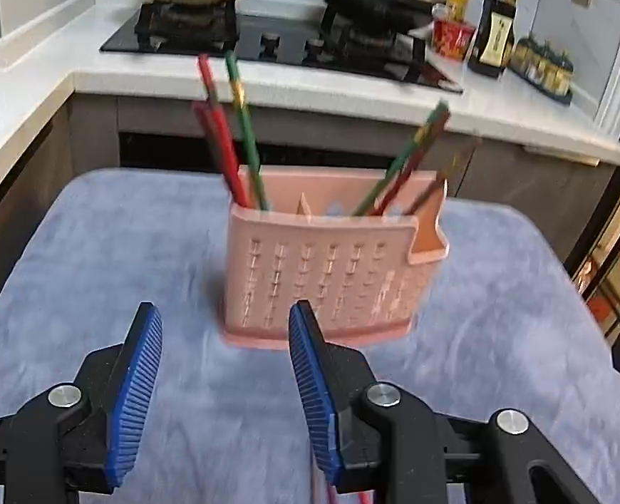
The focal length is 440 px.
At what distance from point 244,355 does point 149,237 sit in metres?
0.18

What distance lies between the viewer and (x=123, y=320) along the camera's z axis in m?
0.37

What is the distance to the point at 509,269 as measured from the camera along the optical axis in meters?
0.54

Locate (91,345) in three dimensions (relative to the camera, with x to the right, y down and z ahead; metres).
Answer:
(-0.185, 0.086, 0.342)

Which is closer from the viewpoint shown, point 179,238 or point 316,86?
point 179,238

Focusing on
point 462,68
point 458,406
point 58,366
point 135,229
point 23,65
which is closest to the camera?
point 58,366

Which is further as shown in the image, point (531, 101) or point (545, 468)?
point (531, 101)

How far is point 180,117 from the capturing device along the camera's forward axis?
725 mm

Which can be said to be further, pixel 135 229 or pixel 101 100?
pixel 101 100

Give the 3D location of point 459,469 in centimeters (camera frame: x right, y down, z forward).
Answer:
(3.1, 4.2, 7.5)

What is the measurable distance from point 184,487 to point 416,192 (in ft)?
0.99

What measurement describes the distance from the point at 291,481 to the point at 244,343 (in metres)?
0.13

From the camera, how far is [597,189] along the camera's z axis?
1012 millimetres

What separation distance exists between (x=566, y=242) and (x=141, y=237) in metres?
1.17

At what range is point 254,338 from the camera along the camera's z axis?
382 mm

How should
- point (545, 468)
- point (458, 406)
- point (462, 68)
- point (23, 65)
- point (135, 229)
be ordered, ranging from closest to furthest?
point (545, 468) → point (458, 406) → point (135, 229) → point (23, 65) → point (462, 68)

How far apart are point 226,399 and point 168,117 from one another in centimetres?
55.3

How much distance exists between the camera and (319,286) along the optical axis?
1.144ft

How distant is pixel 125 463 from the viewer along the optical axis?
7.1cm

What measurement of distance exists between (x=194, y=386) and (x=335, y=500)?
0.15 meters

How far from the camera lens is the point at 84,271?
15.84 inches

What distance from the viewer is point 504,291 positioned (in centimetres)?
50.1

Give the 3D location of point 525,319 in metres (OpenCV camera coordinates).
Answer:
(0.256, 0.084, 0.469)
